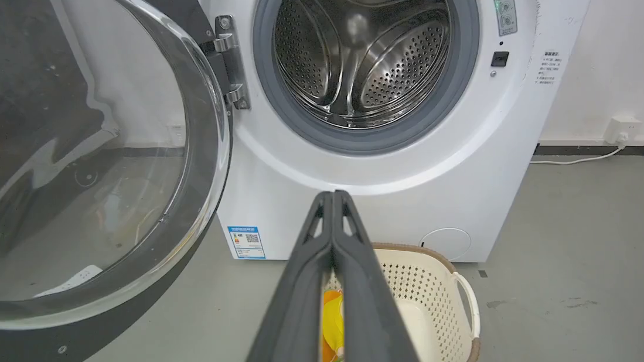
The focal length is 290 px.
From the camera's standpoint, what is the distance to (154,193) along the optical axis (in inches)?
14.58

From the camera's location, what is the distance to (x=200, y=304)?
650mm

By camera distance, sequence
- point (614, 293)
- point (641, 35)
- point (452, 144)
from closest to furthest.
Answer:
1. point (452, 144)
2. point (614, 293)
3. point (641, 35)

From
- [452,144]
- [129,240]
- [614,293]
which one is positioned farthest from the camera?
[614,293]

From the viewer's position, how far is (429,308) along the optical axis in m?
0.563

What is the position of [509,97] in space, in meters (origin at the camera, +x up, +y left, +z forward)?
(0.132, -0.296, 0.430)

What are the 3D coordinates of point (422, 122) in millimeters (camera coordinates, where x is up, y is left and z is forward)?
(100, -169, 477)

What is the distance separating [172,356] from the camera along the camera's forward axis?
0.561 metres

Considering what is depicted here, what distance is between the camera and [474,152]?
478mm

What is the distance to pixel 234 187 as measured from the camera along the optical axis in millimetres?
570

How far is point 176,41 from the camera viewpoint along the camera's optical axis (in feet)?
0.889

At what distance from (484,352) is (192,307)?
0.615 m

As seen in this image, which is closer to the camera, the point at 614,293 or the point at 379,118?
the point at 379,118

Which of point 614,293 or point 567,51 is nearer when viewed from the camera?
point 567,51

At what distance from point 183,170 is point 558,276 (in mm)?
818

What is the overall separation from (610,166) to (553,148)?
0.676 ft

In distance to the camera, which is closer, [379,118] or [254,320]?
[379,118]

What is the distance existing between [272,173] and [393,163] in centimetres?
22.8

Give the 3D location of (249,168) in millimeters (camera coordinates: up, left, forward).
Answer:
(23, 135, 541)

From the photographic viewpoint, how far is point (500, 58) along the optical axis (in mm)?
406

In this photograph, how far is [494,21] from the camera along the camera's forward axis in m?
0.381

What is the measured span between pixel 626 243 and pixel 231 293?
102.3cm

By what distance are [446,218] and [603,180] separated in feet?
2.563
